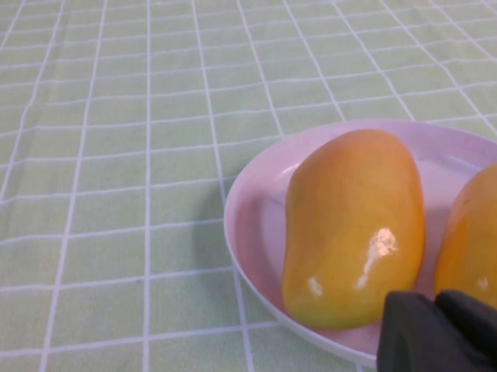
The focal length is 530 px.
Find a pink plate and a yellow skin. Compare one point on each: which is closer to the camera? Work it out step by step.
Pink plate: at (449, 156), depth ≈ 34.1 cm
Yellow skin: at (356, 230), depth ≈ 22.9 cm
Compare the depths: 22.9 < 34.1
Closer to the camera: yellow skin
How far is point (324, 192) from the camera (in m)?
0.248
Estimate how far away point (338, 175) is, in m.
0.250
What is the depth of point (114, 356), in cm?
25.5
